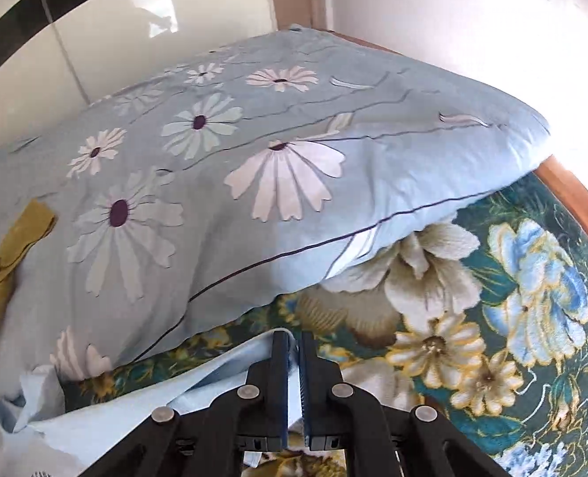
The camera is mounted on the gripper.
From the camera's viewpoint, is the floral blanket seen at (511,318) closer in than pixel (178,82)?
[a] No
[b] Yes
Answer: [b]
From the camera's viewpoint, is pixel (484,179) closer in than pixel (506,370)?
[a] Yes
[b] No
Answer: [b]
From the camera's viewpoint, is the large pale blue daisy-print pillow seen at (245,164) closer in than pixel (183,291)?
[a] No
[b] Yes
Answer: [a]
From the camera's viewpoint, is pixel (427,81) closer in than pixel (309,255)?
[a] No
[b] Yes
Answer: [a]
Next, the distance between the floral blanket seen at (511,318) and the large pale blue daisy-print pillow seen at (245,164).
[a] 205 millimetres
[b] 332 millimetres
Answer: [b]
